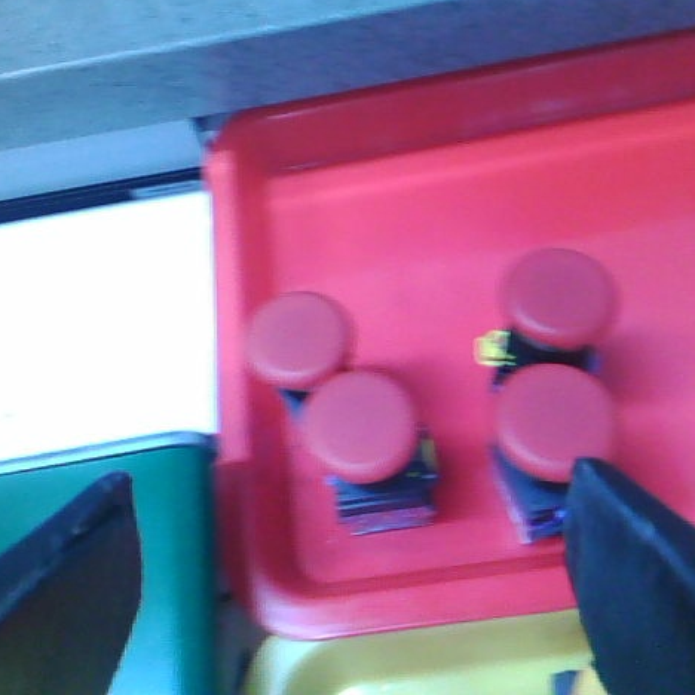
In the camera frame (x right, y down, z forward), what are the coordinates of the red button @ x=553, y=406 if the origin is placed at the point where the gripper's fingertips meet? Use inches.
Answer:
(2.4, -0.2, 4.3)
